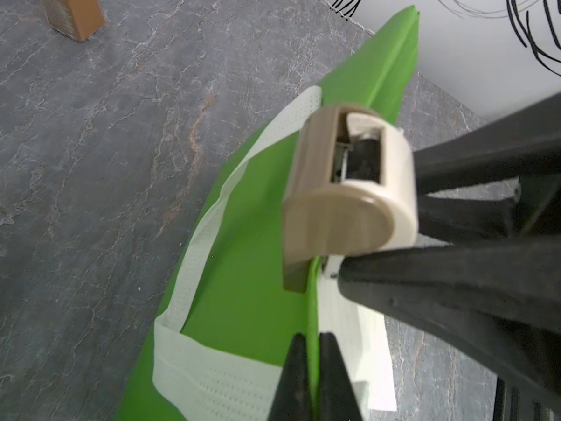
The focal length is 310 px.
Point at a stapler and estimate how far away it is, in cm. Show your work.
Position in the image: (346, 199)
Edges: (284, 197), (416, 197)
Span in pixels = 416 - 284 = 132 px
True span: about 3.1 cm
Distance = focal length * true span / span in pixels = 310 * 3.1 / 132 = 7.3 cm
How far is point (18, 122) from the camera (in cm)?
29.5
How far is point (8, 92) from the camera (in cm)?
30.4
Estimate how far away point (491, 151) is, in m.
0.086
